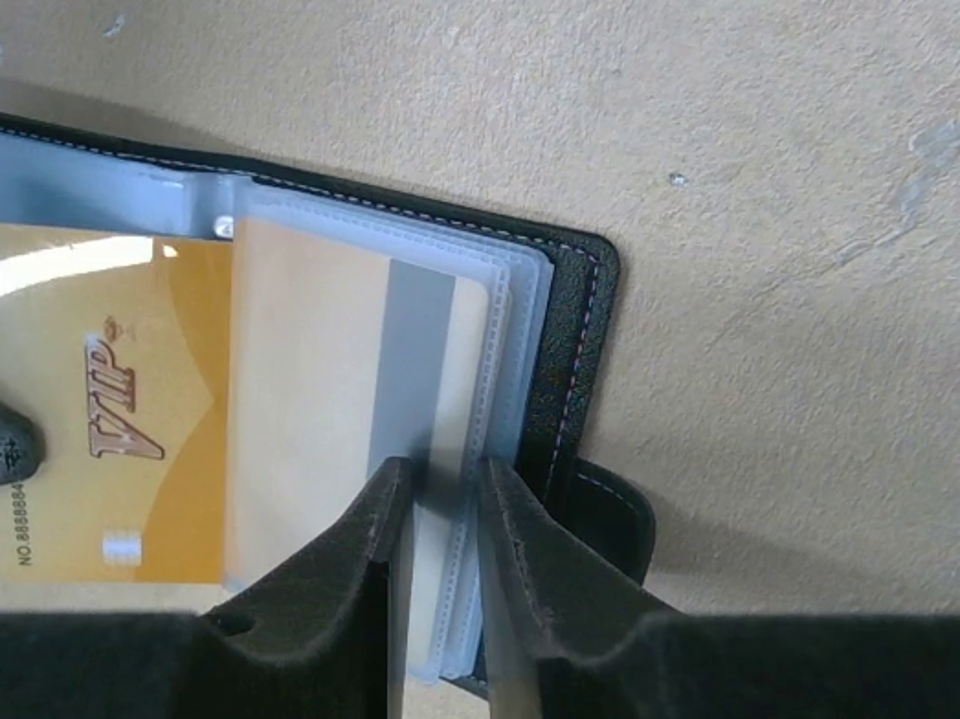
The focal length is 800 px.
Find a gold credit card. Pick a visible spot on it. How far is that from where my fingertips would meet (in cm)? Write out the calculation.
Where the fingertips would meet: at (443, 472), depth ≈ 15.0 cm
Gold credit card: at (98, 309), depth ≈ 15.6 cm
Ahead = object depth - fingertip depth = 15.6 - 15.0 = 0.6 cm
Right of the fingertips ≈ -6.8 cm
Down from the fingertips ≈ -3.1 cm
Total distance = √(ahead² + right² + down²) = √(0.6² + (-6.8)² + (-3.1)²) = 7.5 cm
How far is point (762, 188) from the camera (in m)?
0.123
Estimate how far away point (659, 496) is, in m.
0.146
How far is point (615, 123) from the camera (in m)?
0.128
